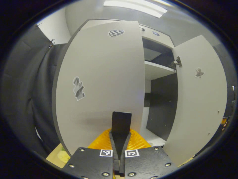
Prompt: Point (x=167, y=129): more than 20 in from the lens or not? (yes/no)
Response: no

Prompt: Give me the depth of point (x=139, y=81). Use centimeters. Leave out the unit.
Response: 18.5

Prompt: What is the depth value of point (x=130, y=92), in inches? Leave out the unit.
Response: 7.1

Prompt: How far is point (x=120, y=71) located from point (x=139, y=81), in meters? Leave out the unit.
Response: 0.051

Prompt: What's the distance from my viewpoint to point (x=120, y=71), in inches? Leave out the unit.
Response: 7.1

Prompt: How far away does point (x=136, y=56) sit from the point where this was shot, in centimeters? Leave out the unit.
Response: 19.1

